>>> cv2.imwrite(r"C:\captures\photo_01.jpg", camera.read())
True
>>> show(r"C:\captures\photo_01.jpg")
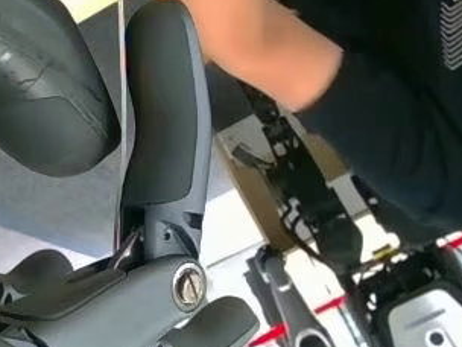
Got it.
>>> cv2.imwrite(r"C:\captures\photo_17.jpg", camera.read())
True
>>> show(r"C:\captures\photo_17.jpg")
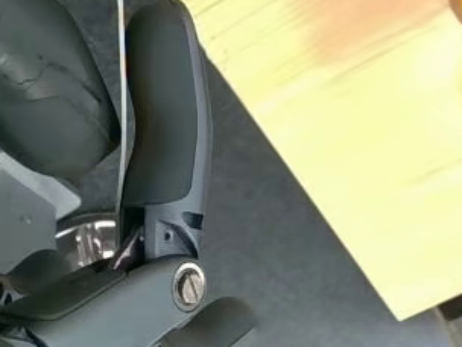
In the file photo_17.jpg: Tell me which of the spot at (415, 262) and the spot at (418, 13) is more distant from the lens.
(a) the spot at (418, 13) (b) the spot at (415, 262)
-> (b) the spot at (415, 262)
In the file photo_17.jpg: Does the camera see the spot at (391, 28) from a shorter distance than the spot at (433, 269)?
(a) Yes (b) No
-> (a) Yes
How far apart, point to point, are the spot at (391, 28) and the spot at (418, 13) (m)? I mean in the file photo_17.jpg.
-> 0.014 meters
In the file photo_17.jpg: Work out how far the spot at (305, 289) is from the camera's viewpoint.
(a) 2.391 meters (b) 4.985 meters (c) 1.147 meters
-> (a) 2.391 meters
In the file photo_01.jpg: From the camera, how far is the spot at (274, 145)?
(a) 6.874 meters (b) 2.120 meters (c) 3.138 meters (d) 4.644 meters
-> (b) 2.120 meters
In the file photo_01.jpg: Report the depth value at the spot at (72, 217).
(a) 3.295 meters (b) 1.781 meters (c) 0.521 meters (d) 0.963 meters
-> (a) 3.295 meters
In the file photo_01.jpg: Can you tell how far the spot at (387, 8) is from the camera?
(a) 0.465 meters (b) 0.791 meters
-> (b) 0.791 meters
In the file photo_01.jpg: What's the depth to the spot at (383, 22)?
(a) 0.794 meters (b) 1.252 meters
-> (a) 0.794 meters
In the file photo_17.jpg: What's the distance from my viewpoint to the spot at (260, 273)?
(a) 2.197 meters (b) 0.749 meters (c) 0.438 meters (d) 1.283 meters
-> (a) 2.197 meters
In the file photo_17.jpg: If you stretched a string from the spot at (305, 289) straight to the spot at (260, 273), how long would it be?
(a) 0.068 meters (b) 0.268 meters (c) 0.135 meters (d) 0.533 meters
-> (b) 0.268 meters
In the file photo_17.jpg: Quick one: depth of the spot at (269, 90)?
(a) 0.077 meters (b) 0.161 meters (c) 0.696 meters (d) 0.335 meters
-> (d) 0.335 meters
